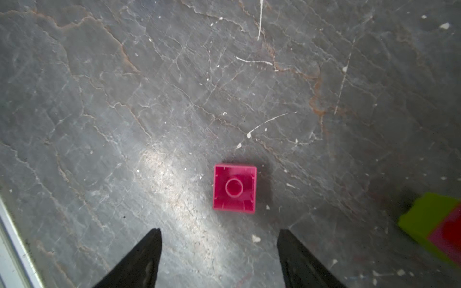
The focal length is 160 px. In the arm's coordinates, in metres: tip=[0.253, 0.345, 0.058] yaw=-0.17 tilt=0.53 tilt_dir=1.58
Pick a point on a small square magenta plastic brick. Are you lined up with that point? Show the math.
Small square magenta plastic brick: pixel (234, 184)
Spot straight below the gripper: (229, 209)
Offset right in the picture: about 0.005 m
Offset up in the picture: about 0.023 m
Picture right, in the arm's axes = (cos(yaw), sin(yaw)) = (cos(-0.17), sin(-0.17)) = (0.986, -0.169)
Picture up, in the arm's axes = (-sin(yaw), cos(yaw)) = (0.169, 0.986)
Move = offset right * picture right + offset up * picture up = 0.005 * (0.986, -0.169) + 0.023 * (0.169, 0.986) = (0.009, 0.022) m
Goal = tip + move = (0.253, 0.345) + (0.009, 0.022) = (0.262, 0.367) m
Distance to move = sqrt(0.009^2 + 0.022^2) = 0.024 m
Lined up (within 0.02 m)? 0.024 >= 0.02, so no
